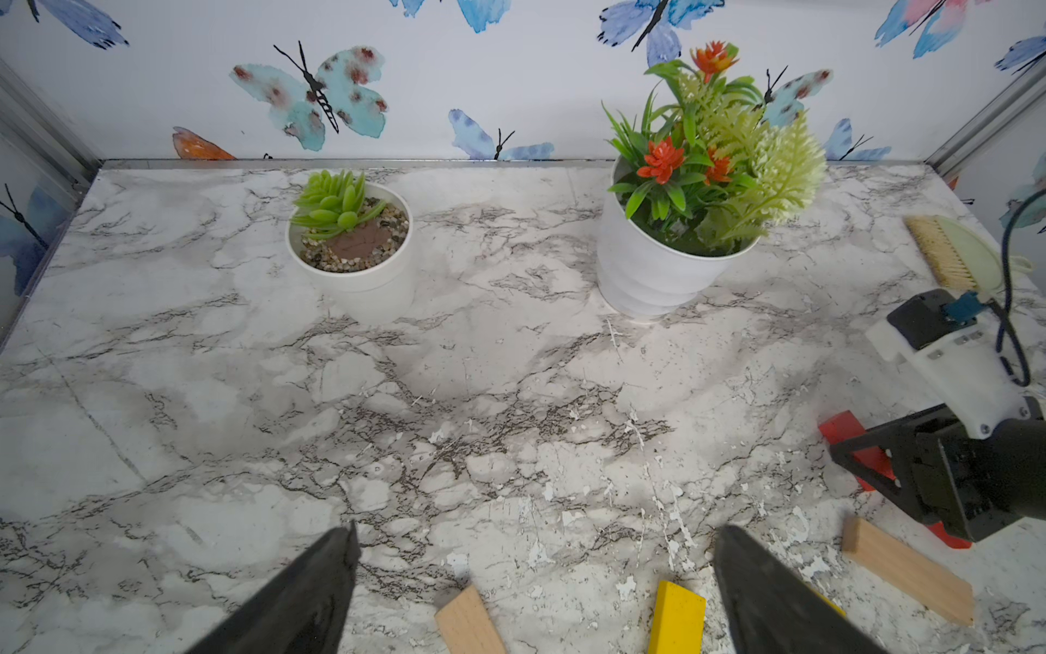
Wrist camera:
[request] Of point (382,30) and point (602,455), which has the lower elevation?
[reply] point (602,455)
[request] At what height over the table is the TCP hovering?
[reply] 8.1 inches
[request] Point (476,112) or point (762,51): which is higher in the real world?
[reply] point (762,51)
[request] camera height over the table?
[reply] 12.4 inches
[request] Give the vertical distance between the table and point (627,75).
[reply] 3.4 inches
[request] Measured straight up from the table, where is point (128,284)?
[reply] 0.0 inches
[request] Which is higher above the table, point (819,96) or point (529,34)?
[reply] point (529,34)
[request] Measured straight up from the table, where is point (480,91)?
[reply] 2.4 inches
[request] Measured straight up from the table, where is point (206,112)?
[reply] 1.3 inches
